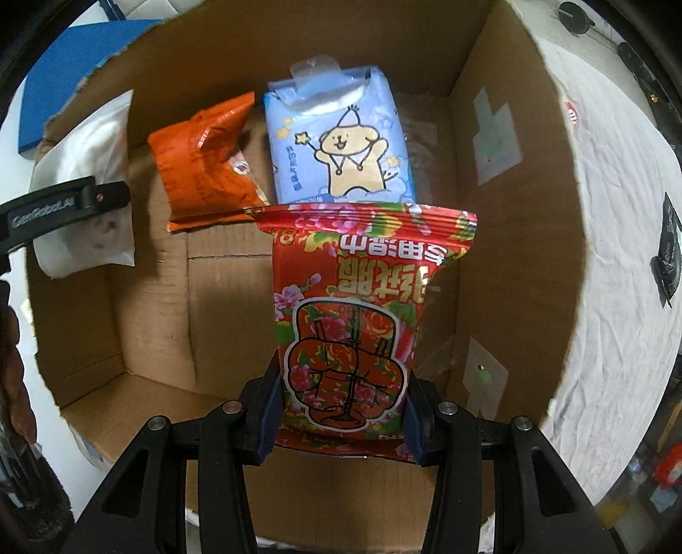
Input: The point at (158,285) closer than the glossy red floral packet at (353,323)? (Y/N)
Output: N
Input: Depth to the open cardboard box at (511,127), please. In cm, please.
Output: 7.7 centimetres from the camera.
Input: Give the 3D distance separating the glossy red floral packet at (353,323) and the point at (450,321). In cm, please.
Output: That's roughly 10.3 centimetres.
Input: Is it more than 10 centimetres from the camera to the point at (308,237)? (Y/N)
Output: N
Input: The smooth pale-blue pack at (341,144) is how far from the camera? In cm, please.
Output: I'd estimate 10.9 centimetres.
